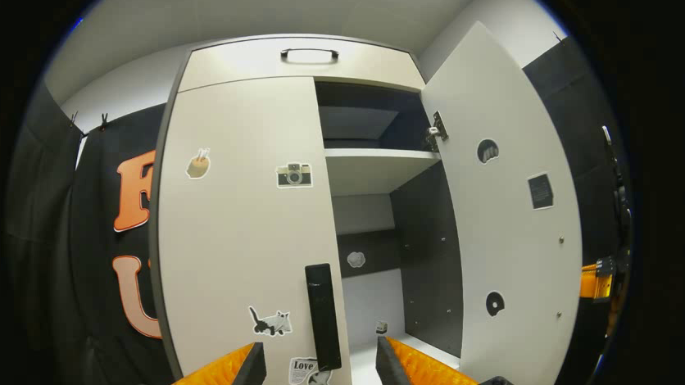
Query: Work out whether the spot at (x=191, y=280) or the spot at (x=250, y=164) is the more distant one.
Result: spot at (x=250, y=164)
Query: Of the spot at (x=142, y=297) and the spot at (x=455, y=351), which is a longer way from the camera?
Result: spot at (x=142, y=297)
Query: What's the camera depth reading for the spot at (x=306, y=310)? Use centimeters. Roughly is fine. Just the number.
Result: 31
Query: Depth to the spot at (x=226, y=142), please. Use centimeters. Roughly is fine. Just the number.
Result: 37
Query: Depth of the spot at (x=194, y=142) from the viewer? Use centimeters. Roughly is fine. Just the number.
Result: 35
